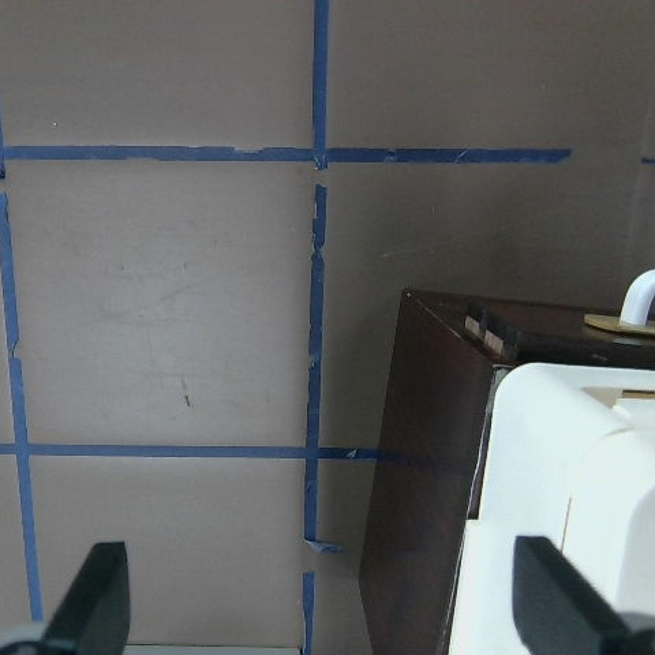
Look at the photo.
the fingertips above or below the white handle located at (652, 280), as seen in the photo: Below.
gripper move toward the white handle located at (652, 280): 196 millimetres right / 63 millimetres up / 193 millimetres forward.
